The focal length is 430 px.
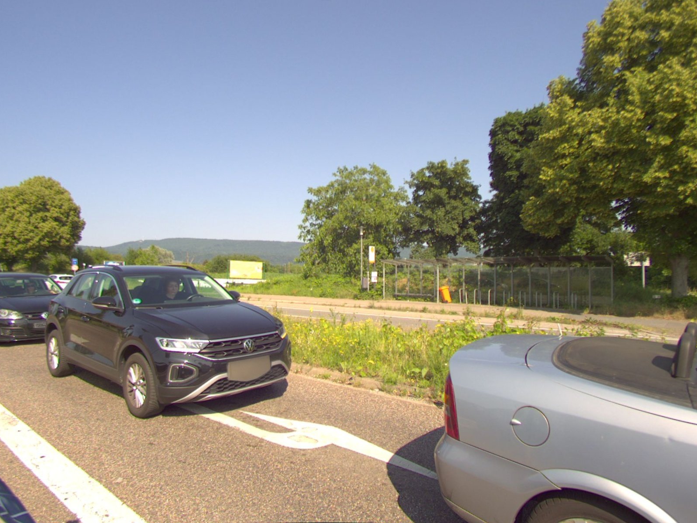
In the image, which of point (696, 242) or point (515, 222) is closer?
point (696, 242)

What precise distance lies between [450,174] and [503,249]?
1109 cm

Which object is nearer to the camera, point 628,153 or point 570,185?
point 628,153

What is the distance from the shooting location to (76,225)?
232 ft

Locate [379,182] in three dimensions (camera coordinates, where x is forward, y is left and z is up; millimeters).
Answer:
(34917, -2439, 6151)

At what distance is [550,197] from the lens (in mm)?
21281

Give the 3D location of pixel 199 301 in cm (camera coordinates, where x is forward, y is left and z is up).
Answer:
(638, 221, -58)

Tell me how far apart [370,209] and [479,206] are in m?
7.95

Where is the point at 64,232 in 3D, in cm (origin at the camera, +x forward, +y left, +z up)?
(6749, 4543, 459)

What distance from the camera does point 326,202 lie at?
125 ft

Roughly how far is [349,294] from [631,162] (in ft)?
55.9

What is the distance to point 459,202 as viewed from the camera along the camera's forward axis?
32.7 meters

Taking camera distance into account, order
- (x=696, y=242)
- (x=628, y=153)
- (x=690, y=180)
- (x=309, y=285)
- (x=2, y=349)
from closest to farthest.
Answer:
(x=2, y=349) → (x=690, y=180) → (x=628, y=153) → (x=696, y=242) → (x=309, y=285)

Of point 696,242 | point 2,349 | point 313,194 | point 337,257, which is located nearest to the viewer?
point 2,349

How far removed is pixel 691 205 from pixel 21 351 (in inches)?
798

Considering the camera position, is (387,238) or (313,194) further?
(313,194)

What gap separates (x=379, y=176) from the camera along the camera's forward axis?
3495 centimetres

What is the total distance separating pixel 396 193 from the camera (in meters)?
39.7

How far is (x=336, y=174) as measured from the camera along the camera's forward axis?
37124 mm

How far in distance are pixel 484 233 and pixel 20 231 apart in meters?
65.2

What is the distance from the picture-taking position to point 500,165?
3041 centimetres

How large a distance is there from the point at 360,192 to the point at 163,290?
2940 cm

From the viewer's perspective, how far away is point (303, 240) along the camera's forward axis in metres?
38.1
